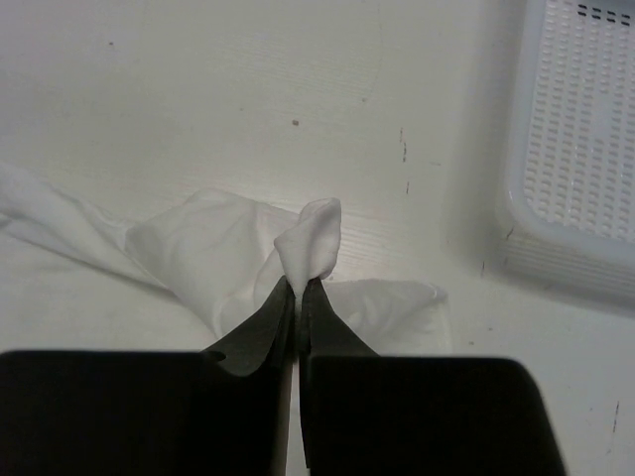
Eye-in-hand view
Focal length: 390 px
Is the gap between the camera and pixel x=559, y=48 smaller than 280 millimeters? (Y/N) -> N
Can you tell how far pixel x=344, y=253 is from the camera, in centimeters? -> about 36.2 centimeters
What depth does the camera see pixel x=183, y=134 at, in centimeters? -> about 37.8 centimeters
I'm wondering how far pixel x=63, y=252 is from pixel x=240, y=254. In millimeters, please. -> about 168 millimeters
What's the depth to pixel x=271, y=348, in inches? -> about 3.2 inches
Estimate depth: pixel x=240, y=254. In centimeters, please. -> about 33.8 centimeters
